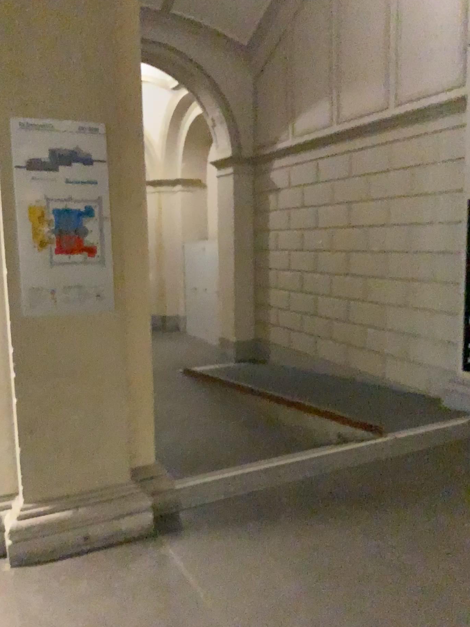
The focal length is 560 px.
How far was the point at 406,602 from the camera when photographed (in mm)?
2331

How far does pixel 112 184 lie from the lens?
2.83 meters

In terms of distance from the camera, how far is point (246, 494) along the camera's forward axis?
130 inches

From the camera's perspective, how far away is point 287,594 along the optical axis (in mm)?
2394

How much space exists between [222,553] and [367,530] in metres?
0.77

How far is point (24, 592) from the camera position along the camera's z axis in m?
2.44

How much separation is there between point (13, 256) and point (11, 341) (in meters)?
0.40

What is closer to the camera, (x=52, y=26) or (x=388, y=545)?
(x=52, y=26)

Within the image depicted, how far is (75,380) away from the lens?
9.09 ft

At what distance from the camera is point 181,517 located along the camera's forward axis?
3036 mm

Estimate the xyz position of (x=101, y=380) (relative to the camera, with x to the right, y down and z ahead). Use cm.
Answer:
(-68, 34, 284)

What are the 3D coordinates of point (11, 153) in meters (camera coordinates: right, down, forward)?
(-1.00, -0.72, 2.50)

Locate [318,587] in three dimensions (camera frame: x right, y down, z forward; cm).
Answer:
(37, 120, 244)

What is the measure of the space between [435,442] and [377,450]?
1.48 feet

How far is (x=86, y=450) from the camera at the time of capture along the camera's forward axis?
112 inches

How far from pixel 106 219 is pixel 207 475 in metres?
1.64

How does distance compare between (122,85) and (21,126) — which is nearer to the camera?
(21,126)

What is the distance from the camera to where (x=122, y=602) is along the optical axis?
2.36 metres

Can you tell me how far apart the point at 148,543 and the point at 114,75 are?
2.37m

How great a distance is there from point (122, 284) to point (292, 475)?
1.64 m

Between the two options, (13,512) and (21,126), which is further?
(13,512)
